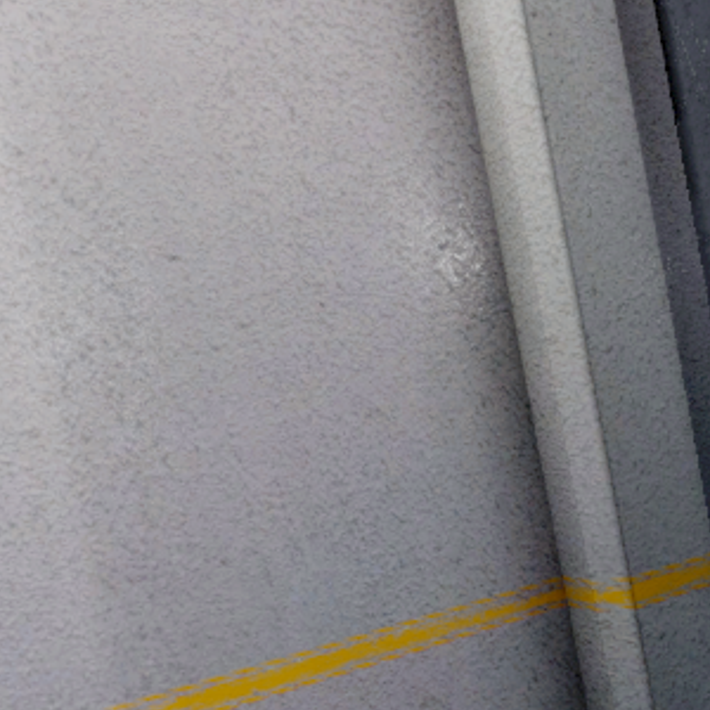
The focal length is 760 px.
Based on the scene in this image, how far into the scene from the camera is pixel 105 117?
7.86ft

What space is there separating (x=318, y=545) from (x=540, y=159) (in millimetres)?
1527

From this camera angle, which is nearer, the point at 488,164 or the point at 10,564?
the point at 10,564

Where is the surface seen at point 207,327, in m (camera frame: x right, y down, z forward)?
(-0.49, -0.08, 2.42)

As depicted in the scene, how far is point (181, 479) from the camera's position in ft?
7.53

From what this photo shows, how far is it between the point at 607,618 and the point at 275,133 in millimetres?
2024

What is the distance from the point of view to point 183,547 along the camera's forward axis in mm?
2261

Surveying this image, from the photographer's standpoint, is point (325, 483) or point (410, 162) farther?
point (410, 162)

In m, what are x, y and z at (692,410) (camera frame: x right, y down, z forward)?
(1.32, 0.25, 3.26)

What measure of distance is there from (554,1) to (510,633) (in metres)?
2.22

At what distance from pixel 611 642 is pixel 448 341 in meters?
1.20

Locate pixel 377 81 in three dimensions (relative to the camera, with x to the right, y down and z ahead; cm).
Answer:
(5, -93, 286)

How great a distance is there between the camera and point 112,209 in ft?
7.72

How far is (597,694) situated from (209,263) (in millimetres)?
2058

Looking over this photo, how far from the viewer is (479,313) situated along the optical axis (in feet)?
9.48

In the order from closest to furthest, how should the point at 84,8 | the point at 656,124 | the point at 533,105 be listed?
the point at 84,8, the point at 533,105, the point at 656,124

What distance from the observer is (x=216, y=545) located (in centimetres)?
231

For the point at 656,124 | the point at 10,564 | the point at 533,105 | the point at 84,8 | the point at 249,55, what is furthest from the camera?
the point at 656,124

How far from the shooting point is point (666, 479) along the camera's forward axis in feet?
9.30

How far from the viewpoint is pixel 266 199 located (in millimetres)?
2590

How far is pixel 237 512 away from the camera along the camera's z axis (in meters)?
2.36

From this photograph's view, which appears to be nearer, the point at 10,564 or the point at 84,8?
the point at 10,564

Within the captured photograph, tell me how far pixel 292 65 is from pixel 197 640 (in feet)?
6.35
